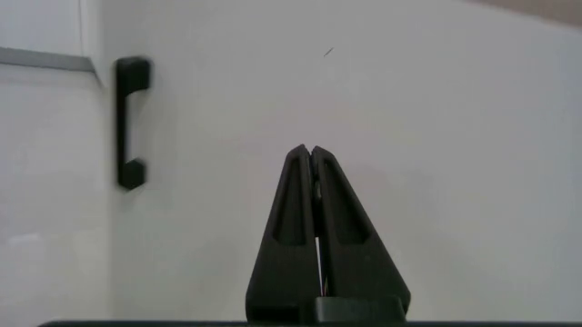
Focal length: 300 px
Please tell me the depth of the spot at (515, 311) as seen from the camera. Use cm. Round it. Digits only.
Answer: 21
What's the depth of the spot at (536, 308) in this frame (cm)? Round it. Digits only.
Answer: 20
